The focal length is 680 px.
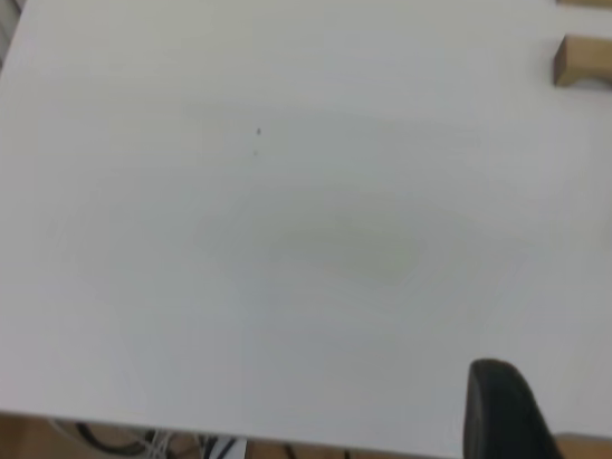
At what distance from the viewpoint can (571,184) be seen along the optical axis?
52.5 cm

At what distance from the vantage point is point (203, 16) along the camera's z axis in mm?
604

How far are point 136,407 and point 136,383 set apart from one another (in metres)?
0.016

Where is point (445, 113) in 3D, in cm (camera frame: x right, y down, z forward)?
(11.3, -9.4, 55.6)

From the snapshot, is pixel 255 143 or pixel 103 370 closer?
pixel 103 370

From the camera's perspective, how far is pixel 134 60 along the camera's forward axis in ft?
1.924

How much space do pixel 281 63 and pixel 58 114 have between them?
0.185 metres

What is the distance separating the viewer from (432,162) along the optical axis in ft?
1.764

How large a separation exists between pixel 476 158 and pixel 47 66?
360 mm

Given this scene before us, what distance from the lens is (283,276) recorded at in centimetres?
50.2

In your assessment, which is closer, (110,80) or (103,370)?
(103,370)

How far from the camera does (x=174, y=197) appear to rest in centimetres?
53.2

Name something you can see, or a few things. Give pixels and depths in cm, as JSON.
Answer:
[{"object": "arched block", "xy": [596, 63], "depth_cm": 53.2}]

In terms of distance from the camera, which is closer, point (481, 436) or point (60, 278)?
point (481, 436)

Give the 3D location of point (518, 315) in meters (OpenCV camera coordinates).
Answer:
(0.152, 0.062, 0.484)

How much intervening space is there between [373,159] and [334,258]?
9.1 cm

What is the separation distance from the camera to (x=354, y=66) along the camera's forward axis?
578 mm

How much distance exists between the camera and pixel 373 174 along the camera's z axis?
53.5cm
